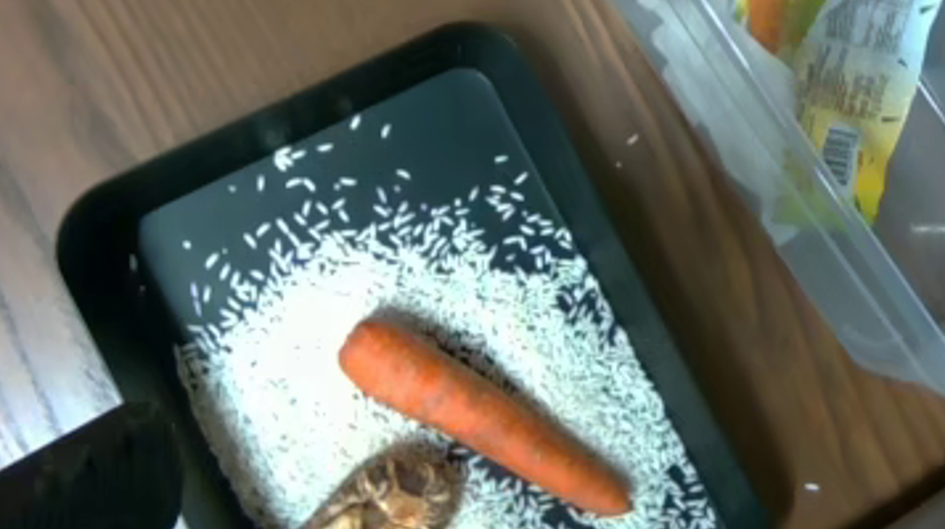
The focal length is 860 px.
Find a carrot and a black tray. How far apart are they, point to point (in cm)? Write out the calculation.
Carrot: at (398, 366), depth ≈ 33.2 cm
Black tray: at (133, 305), depth ≈ 33.7 cm
Difference across the image ≈ 10.8 cm
Depth difference = 33.7 - 33.2 = 0.5 cm
Total distance = √(difference across the image² + depth difference²) = √(10.8² + 0.5²) = 10.8 cm
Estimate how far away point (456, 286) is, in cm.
36.7
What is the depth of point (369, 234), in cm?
36.3
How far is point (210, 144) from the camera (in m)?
0.339
